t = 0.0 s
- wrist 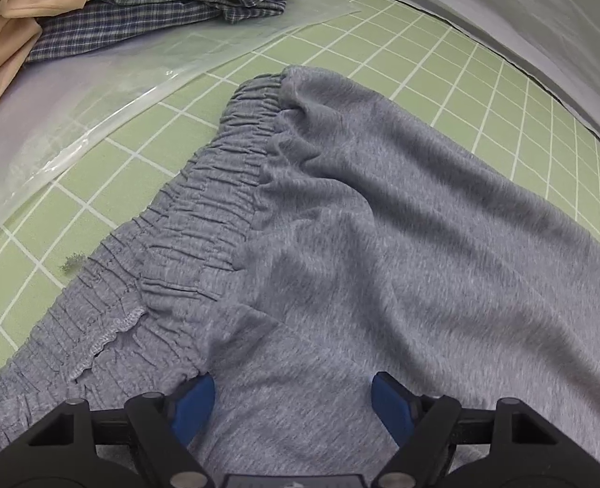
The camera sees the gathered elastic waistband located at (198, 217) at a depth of 0.169 metres.
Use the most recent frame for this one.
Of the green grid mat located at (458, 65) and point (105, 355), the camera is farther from the green grid mat located at (458, 65).
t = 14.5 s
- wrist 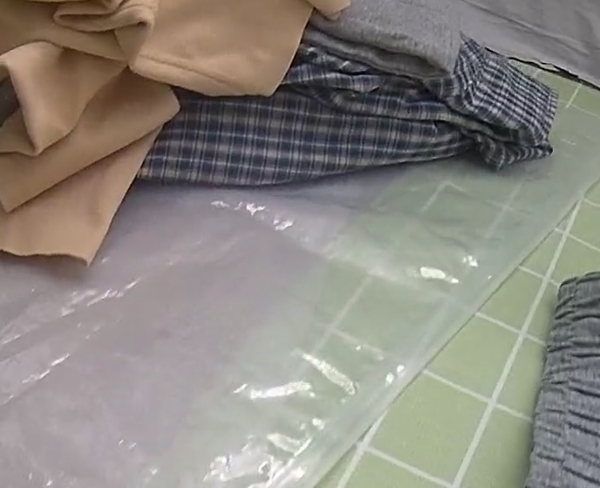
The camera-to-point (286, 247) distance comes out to 0.320 metres.
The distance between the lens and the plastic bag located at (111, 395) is 0.249 metres.
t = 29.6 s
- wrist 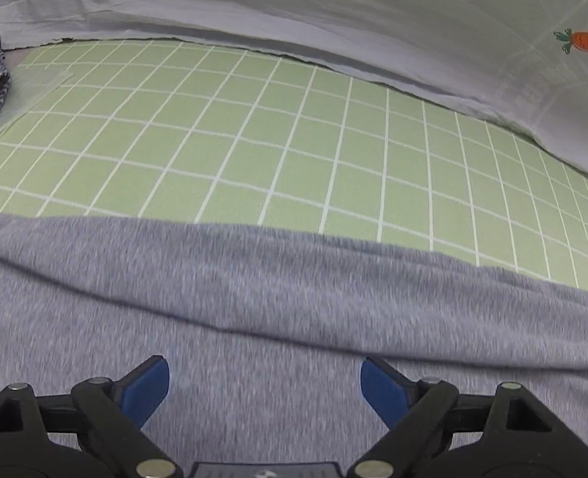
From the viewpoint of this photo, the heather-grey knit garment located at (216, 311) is 0.179 metres away.
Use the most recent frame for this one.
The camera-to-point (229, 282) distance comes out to 0.186 metres.
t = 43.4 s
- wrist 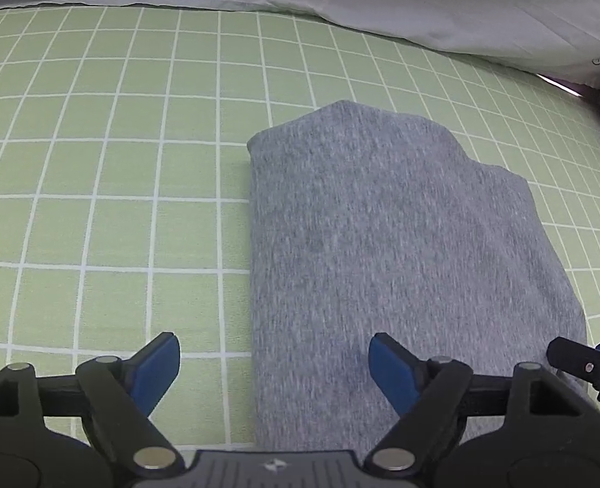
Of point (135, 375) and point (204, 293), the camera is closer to point (135, 375).
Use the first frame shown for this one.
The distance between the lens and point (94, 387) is 0.128 metres.
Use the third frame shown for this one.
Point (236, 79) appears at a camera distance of 0.325 metres.
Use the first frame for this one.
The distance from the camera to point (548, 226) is 0.200 metres.
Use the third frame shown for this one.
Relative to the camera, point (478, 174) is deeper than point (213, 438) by 0.152 metres.
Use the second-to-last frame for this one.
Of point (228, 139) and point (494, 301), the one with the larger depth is point (228, 139).
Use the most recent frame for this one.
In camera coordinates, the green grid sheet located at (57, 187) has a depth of 0.214 metres.
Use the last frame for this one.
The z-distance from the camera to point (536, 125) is 0.413 metres.
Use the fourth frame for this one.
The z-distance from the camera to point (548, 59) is 0.415 metres.
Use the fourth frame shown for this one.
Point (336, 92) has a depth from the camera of 0.324 metres.
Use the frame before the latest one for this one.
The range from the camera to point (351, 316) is 0.189 metres.
